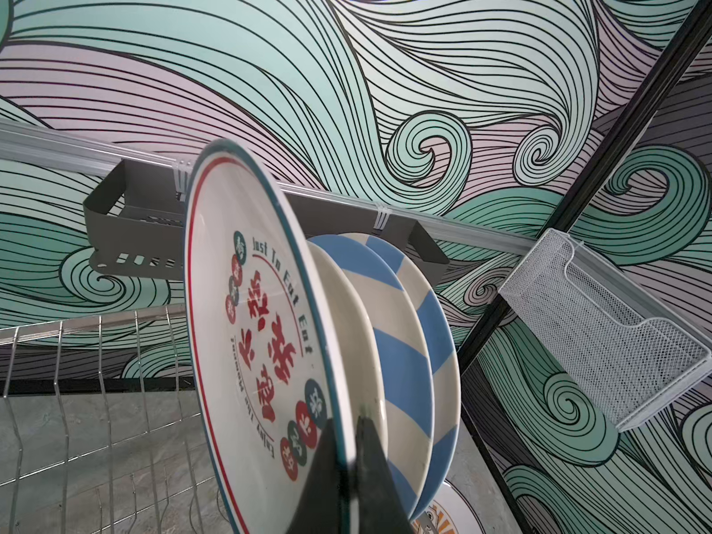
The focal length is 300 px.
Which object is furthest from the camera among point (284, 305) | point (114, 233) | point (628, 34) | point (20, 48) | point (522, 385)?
point (522, 385)

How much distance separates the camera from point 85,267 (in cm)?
42.6

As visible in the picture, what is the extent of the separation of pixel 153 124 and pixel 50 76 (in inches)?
3.75

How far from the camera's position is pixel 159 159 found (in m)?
0.35

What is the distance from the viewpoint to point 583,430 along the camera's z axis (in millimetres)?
557

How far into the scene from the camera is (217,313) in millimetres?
175

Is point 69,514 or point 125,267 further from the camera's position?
point 69,514

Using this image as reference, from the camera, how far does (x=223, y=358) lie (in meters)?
0.18

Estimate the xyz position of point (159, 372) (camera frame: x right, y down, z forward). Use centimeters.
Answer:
(-37.2, 18.7, 55.9)

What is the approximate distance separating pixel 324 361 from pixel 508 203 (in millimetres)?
586

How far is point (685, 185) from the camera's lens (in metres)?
0.47

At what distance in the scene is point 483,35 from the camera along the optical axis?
0.40 m

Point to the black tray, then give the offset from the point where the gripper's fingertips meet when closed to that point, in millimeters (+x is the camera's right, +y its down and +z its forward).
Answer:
(130, 236), offset (-196, -75, 165)

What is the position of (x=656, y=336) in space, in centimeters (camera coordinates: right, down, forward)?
(39.6, 8.6, 41.0)

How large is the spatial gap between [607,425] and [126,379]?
846 millimetres

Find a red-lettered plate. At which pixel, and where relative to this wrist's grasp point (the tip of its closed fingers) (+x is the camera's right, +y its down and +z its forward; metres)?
(260, 324), offset (-0.044, -0.023, 0.053)

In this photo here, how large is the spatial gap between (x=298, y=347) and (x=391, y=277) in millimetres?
76

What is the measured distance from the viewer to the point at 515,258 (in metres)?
0.66

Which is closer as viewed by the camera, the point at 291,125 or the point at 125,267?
the point at 125,267
